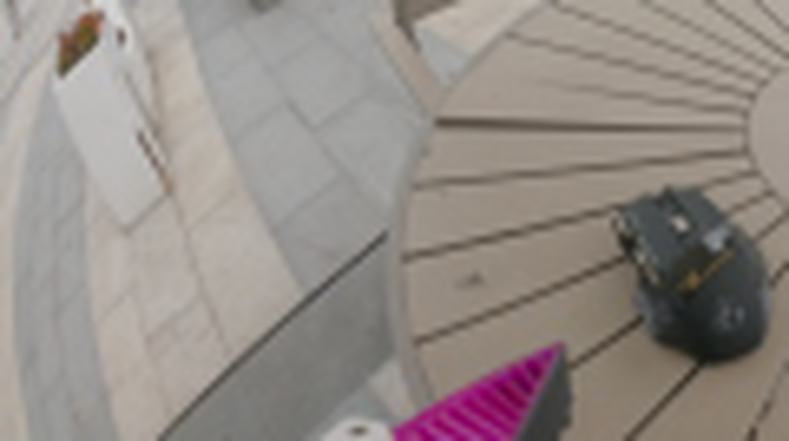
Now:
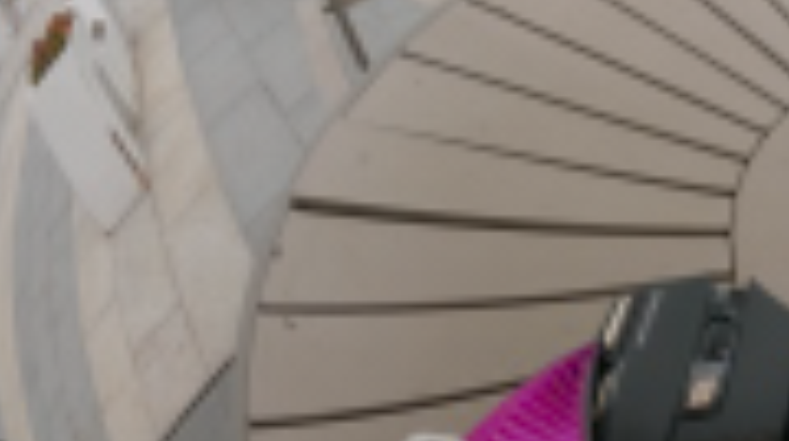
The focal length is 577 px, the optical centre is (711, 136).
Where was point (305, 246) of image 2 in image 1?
[449, 147]
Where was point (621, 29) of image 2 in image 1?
[666, 26]
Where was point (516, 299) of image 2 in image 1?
[611, 165]
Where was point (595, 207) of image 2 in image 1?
[659, 119]
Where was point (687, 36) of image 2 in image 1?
[711, 30]
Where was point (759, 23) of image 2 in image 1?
[758, 24]
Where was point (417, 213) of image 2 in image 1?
[537, 124]
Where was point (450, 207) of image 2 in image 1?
[561, 120]
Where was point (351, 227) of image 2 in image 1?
[487, 133]
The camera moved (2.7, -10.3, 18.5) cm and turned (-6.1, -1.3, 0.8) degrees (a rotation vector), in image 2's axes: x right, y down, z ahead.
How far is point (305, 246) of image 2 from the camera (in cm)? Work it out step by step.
In image 1: (449, 147)
Lens distortion: too large to triangulate
Depth ≈ 27.4 cm
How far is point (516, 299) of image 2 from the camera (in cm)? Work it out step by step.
In image 1: (611, 165)
Lens distortion: too large to triangulate
Depth ≈ 26.1 cm
